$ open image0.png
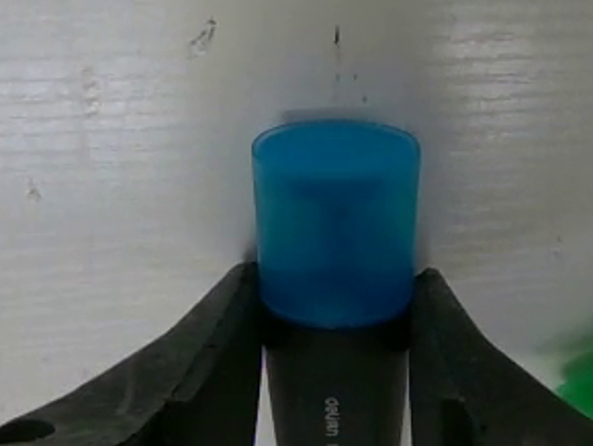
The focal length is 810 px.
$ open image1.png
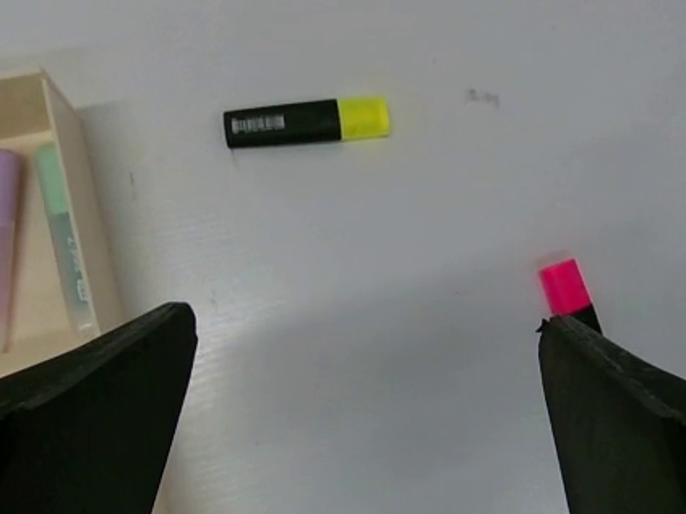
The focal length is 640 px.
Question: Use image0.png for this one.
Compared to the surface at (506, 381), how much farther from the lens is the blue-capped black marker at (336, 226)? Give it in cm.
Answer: 3.2 cm

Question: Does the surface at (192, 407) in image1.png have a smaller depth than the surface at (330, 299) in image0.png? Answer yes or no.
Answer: no

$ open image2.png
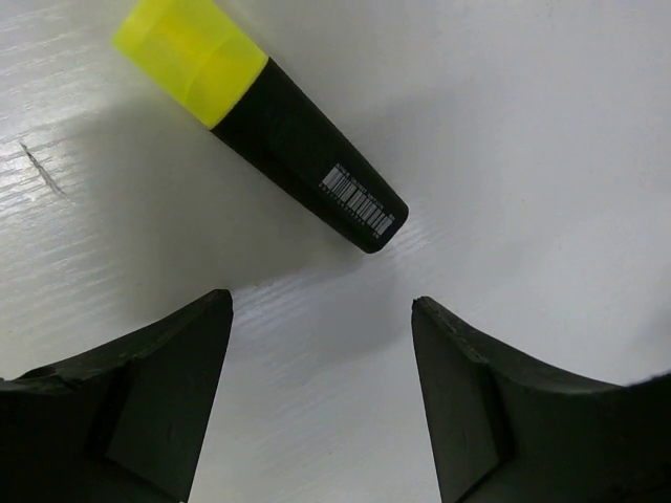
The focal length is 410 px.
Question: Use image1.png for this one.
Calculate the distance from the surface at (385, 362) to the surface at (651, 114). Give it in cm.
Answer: 26.8 cm

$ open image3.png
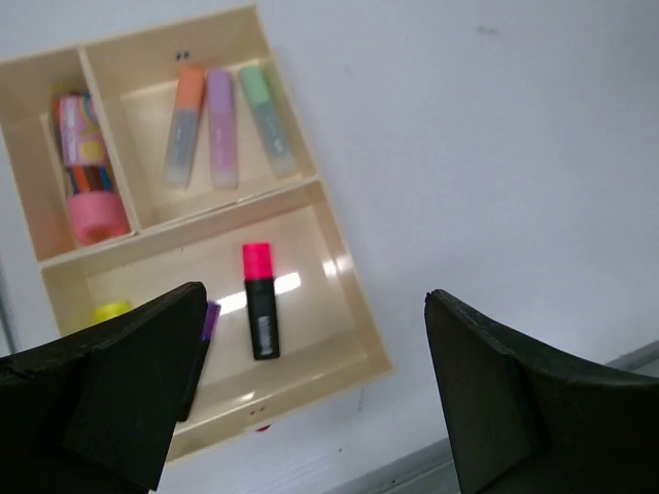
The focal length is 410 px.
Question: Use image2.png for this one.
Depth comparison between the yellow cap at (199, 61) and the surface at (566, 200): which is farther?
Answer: the surface at (566, 200)

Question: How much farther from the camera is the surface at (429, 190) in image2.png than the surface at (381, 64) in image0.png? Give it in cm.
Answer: 4.2 cm

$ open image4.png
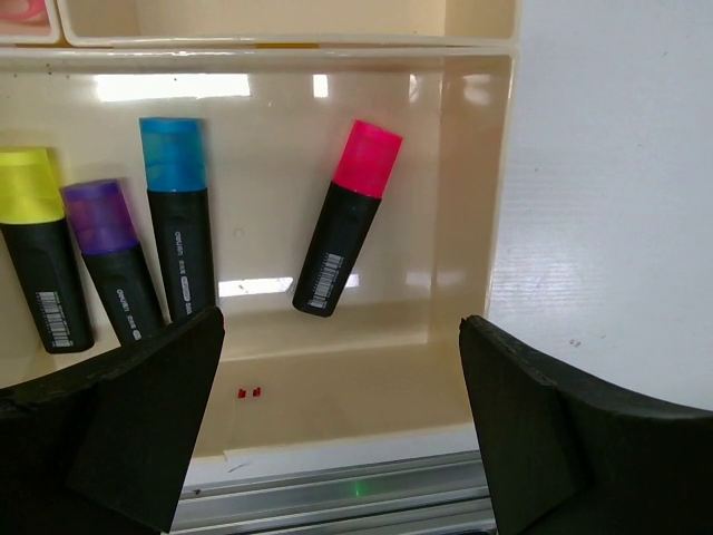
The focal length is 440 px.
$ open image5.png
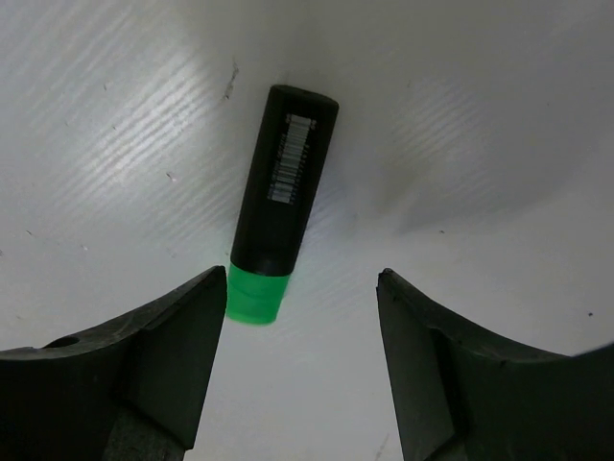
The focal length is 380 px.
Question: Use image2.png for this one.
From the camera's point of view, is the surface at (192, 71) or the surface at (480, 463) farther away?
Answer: the surface at (192, 71)

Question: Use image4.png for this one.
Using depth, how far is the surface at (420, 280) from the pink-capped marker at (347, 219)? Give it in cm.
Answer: 6.5 cm

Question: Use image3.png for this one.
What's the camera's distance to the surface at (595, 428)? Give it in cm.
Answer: 5.6 cm

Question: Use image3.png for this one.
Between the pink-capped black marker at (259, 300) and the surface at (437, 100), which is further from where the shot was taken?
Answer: the surface at (437, 100)

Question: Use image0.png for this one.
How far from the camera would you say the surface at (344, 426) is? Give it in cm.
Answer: 14.8 cm

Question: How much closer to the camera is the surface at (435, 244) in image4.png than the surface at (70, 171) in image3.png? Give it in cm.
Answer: 8.2 cm

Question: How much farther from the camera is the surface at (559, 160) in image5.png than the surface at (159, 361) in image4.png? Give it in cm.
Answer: 4.5 cm

